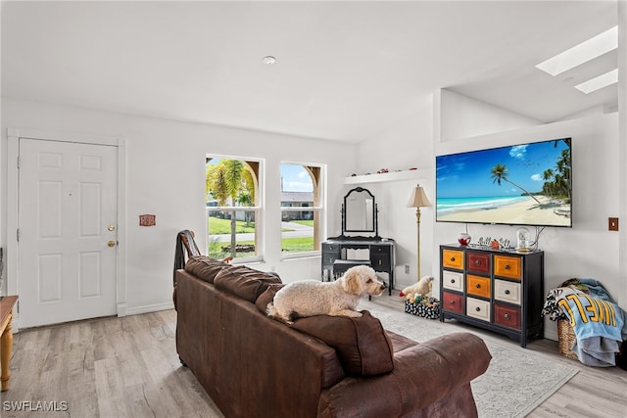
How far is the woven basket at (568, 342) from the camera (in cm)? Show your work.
Edges: (564, 318), (569, 358)
True span: about 33.8 cm
Span in the image = sqrt((569 - 564)^2 + (358 - 318)^2) = 40 px
Focal length: about 340 px
Depth = focal length * true span / span in the image = 340 * 33.8 / 40 = 287.3 cm
